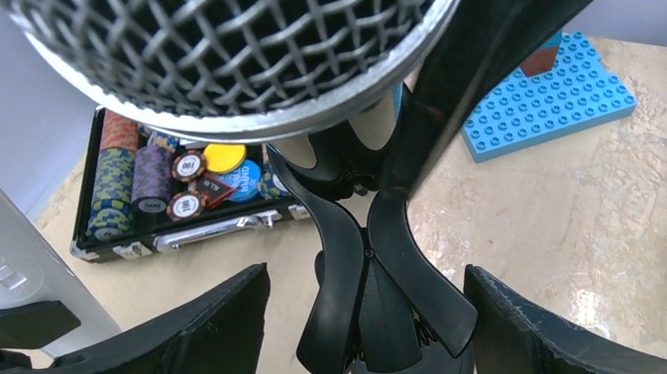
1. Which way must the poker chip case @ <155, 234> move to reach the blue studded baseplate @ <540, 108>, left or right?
right
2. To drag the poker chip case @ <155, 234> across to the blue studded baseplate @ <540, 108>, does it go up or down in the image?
up
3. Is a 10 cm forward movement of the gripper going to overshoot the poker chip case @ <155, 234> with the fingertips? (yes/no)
no
